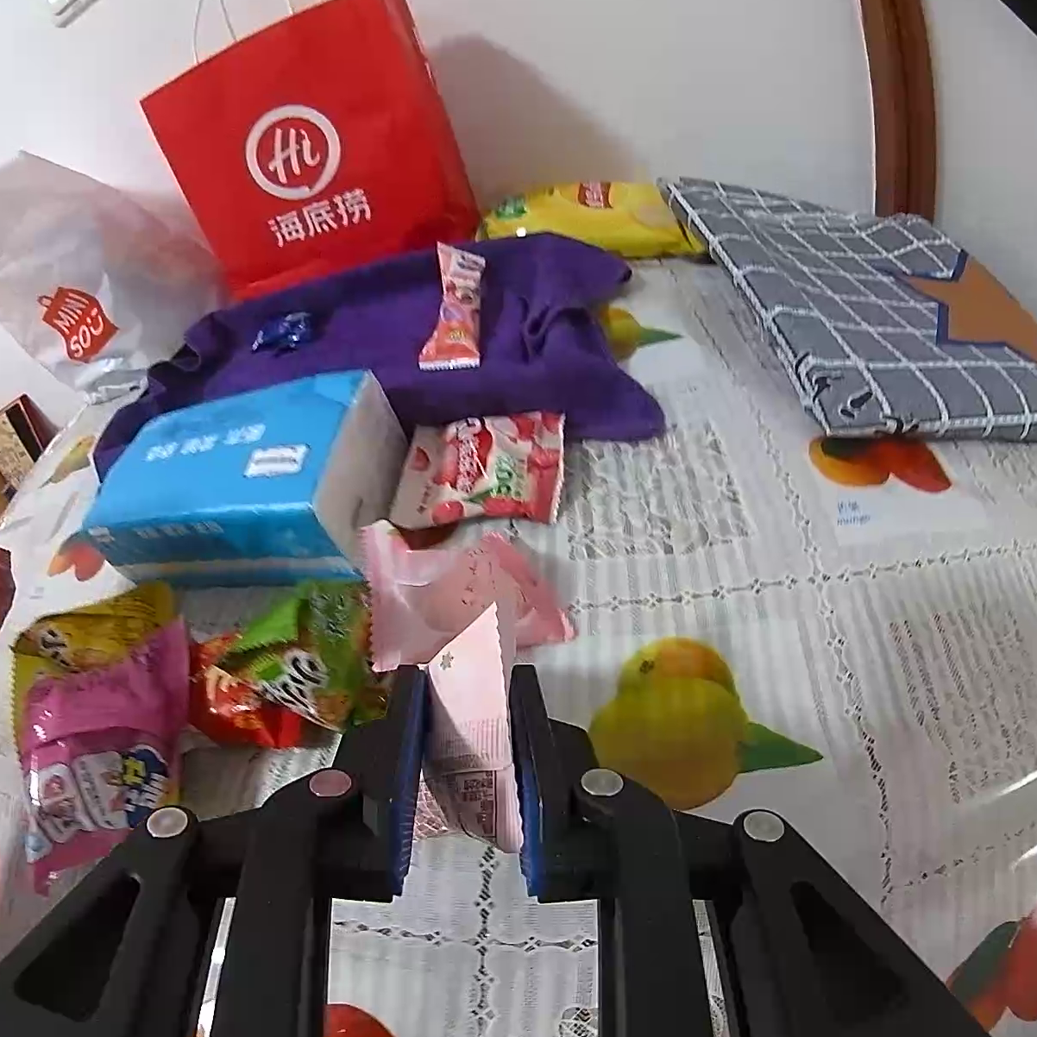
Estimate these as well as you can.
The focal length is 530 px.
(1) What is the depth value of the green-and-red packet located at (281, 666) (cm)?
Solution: about 14.8 centimeters
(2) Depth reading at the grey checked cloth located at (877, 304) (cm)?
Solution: about 24.2 centimeters
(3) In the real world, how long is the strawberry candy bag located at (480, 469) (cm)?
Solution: about 7.4 centimeters
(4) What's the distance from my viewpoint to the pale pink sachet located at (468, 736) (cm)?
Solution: about 10.1 centimeters
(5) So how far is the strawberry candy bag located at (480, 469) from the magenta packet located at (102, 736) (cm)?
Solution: about 18.3 centimeters
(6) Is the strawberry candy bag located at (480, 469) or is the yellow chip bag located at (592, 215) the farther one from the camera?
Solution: the yellow chip bag
